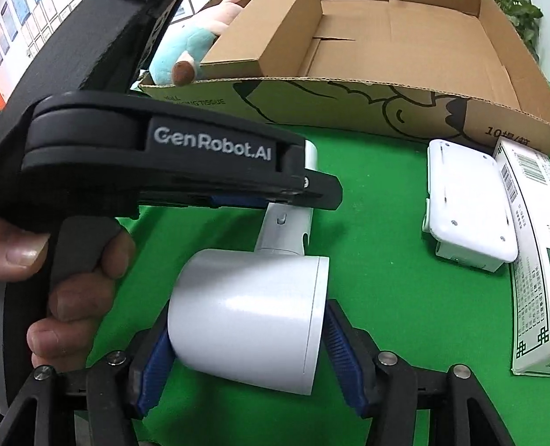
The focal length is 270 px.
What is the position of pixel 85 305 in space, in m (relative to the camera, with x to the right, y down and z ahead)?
(-0.069, 0.030, 0.080)

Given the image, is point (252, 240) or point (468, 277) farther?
point (252, 240)

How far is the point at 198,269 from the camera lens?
3.83 inches

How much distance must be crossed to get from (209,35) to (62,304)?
0.928ft

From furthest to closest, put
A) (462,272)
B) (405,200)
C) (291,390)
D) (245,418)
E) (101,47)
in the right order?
(405,200) > (462,272) > (245,418) > (291,390) > (101,47)

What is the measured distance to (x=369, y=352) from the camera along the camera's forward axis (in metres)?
0.08

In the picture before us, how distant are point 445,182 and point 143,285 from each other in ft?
0.69

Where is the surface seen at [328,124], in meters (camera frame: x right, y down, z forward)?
(0.051, -0.091, 0.238)

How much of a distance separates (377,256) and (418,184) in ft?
0.24

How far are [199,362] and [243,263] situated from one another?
40 mm

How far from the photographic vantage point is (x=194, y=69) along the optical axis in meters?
0.22

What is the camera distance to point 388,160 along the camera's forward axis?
20.5 cm

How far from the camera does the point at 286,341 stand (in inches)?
3.14

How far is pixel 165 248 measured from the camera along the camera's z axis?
7.16 inches

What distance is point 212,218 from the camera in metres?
0.19

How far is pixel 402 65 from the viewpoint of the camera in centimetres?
25.2

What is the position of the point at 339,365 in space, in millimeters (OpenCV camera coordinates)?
(24, 50, 86)

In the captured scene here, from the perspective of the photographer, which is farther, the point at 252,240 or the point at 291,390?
the point at 252,240

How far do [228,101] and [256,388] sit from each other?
241 mm

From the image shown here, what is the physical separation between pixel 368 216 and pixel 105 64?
0.17 metres

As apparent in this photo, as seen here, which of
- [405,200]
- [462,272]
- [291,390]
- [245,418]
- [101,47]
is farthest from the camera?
[405,200]

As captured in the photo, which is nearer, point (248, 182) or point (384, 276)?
point (248, 182)

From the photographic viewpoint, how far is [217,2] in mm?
332
